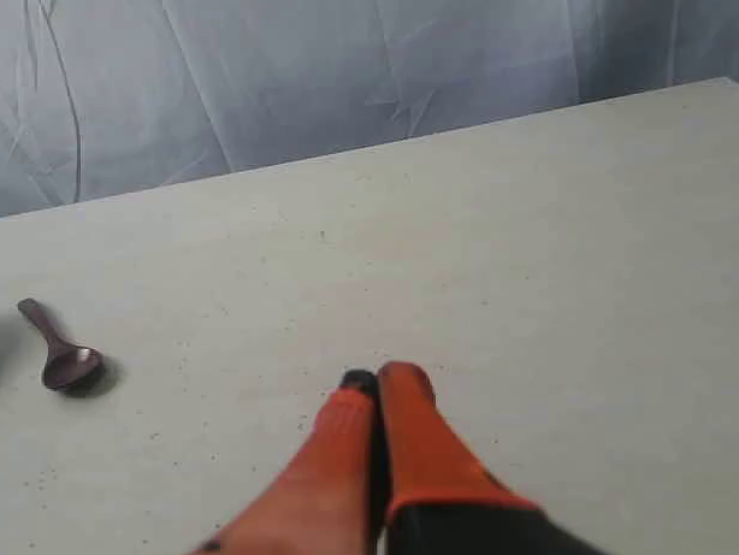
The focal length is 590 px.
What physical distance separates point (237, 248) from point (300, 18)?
32.5cm

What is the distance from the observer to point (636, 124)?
584 mm

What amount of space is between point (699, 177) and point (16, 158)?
83.2 cm

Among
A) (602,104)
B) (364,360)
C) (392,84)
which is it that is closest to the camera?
(364,360)

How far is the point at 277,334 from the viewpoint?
0.433 metres

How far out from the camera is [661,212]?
0.458m

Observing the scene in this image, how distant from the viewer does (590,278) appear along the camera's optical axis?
0.411 m

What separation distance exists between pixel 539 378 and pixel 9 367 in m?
0.395

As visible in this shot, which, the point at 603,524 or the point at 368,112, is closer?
the point at 603,524

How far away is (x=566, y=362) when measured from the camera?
1.166 ft

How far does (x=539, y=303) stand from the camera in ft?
1.318

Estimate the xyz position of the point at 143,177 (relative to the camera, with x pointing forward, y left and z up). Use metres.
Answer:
(0.833, 0.316, 0.140)

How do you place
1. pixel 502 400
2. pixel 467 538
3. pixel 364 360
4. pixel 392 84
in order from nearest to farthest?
pixel 467 538 < pixel 502 400 < pixel 364 360 < pixel 392 84

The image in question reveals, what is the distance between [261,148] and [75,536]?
1.852 ft

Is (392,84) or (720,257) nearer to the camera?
(720,257)

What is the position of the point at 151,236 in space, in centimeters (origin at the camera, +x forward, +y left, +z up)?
(59.9, 21.9, 4.1)

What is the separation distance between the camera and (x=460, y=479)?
7.8 centimetres

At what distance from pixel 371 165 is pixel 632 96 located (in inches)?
11.51

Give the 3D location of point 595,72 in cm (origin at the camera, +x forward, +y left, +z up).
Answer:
(71.5, -27.4, 24.9)

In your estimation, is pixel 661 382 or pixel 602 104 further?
pixel 602 104

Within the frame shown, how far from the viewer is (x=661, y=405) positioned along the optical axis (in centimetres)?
31.9

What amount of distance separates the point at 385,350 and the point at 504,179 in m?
0.238

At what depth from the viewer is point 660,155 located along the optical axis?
0.528 meters
